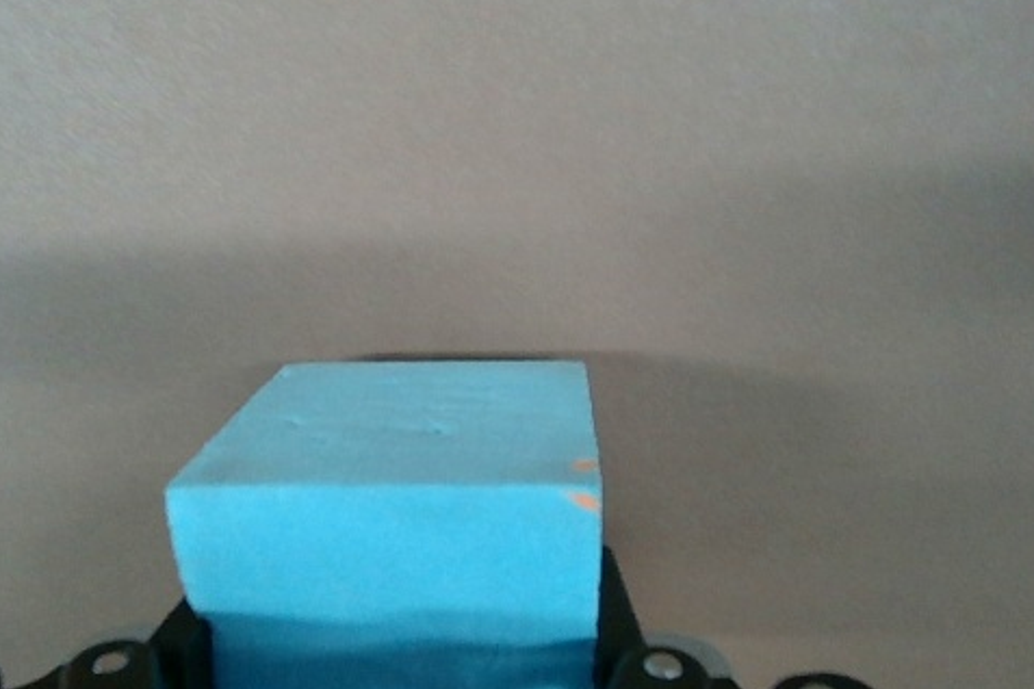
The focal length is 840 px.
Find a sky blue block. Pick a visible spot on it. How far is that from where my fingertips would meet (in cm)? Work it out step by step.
Where the fingertips would meet: at (418, 608), depth ≈ 16.4 cm
Sky blue block: at (384, 529), depth ≈ 11.5 cm
Forward = object depth − fingertip depth = 11.5 − 16.4 = -4.9 cm
Right of the fingertips ≈ -0.1 cm
Down from the fingertips ≈ -3.0 cm
Straight-line distance = √(forward² + right² + down²) = √((-4.9)² + (-0.1)² + (-3.0)²) = 5.7 cm
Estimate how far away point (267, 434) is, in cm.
13.2
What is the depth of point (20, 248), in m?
0.19
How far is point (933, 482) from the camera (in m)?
0.18
